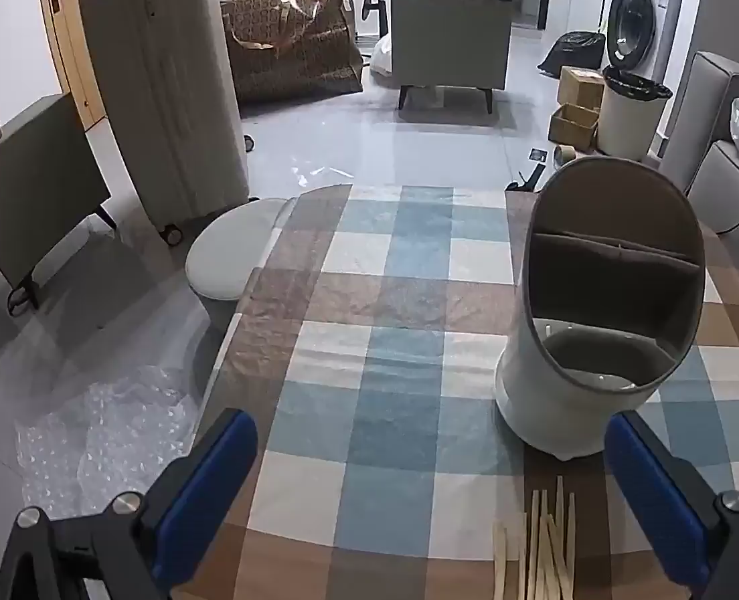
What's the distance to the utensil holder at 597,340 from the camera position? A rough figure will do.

~20 centimeters

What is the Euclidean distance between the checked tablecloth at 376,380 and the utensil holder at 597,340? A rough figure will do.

~18 centimeters

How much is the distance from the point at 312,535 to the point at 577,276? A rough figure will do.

~24 centimeters

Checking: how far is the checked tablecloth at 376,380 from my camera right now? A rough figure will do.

~33 centimeters

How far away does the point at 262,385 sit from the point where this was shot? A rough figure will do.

~33 centimeters

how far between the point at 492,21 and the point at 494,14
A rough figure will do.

~3 centimeters

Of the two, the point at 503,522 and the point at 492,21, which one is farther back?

The point at 492,21

